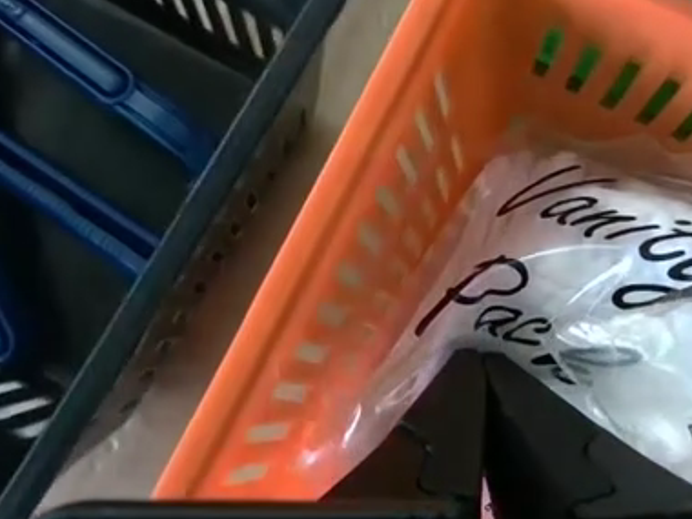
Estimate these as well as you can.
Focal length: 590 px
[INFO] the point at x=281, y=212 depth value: 14.4 centimetres
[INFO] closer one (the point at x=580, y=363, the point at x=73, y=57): the point at x=580, y=363
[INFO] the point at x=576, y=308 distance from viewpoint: 9.2 centimetres
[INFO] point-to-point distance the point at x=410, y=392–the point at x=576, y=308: 3.2 centimetres
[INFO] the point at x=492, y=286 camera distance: 9.9 centimetres
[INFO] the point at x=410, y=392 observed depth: 10.1 centimetres
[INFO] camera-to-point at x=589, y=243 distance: 9.4 centimetres
